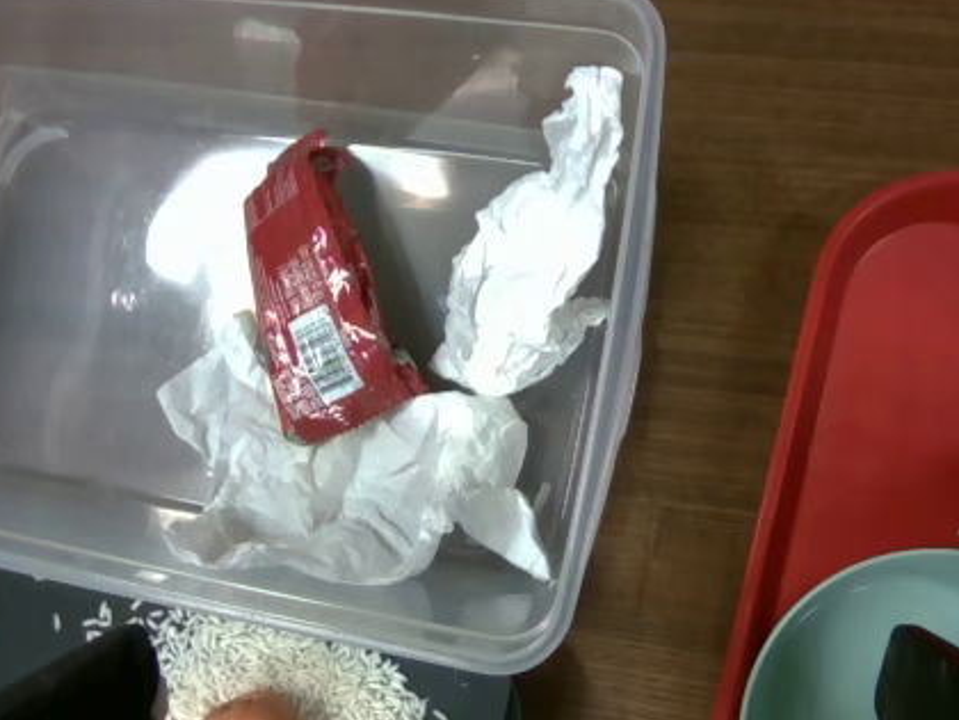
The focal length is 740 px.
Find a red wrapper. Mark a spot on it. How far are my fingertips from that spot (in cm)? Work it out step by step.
Where the fingertips would meet: at (518, 665), depth ≈ 9.5 cm
Red wrapper: at (345, 378), depth ≈ 26.3 cm
Ahead = object depth - fingertip depth = 26.3 - 9.5 = 16.8 cm
Right of the fingertips ≈ -6.3 cm
Down from the fingertips ≈ -4.2 cm
Total distance = √(ahead² + right² + down²) = √(16.8² + (-6.3)² + (-4.2)²) = 18.4 cm
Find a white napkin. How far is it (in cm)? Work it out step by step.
Pixel: (512, 323)
Edges: (506, 394), (580, 69)
Size in the image = √((580 - 506)² + (394 - 69)²) = 333 px
Real size ≈ 10.9 cm
Depth = focal length · real size / size in the image = 740 · 10.9 / 333 = 24.2 cm
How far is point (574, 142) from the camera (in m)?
0.236
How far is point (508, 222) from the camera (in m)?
0.266
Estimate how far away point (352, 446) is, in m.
0.273
